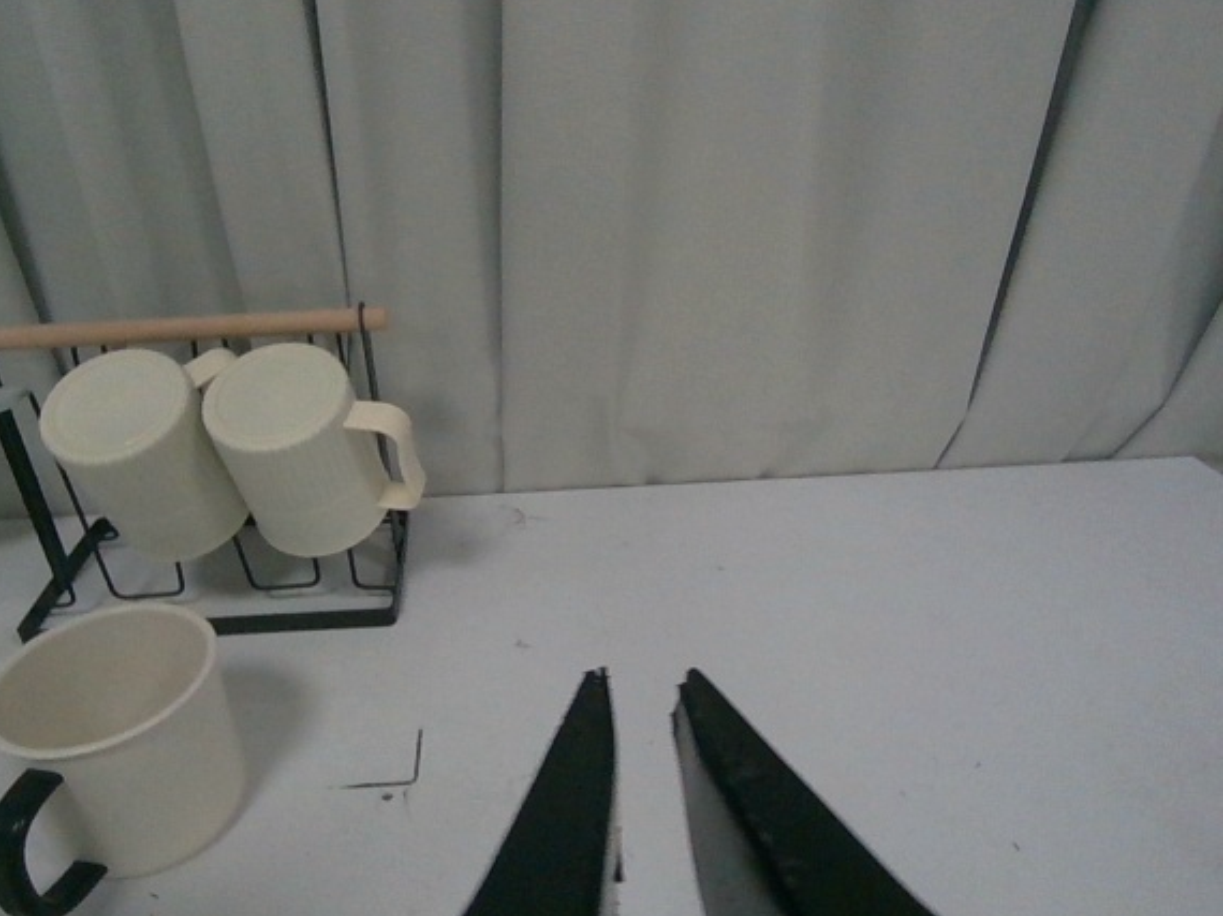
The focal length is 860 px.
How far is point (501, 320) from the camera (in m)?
0.56
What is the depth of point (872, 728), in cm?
45.7
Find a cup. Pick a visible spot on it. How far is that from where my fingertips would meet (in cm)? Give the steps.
Where the fingertips would meet: at (604, 687), depth: about 10.0 cm
Cup: at (110, 704), depth: about 41.3 cm
Forward = object depth - fingertip depth = 41.3 - 10.0 = 31.3 cm
Right of the fingertips: about -21.5 cm
Down from the fingertips: about 7.9 cm
Straight-line distance = sqrt(forward^2 + right^2 + down^2) = sqrt(31.3^2 + (-21.5)^2 + 7.9^2) = 38.8 cm
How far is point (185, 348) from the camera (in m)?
0.50
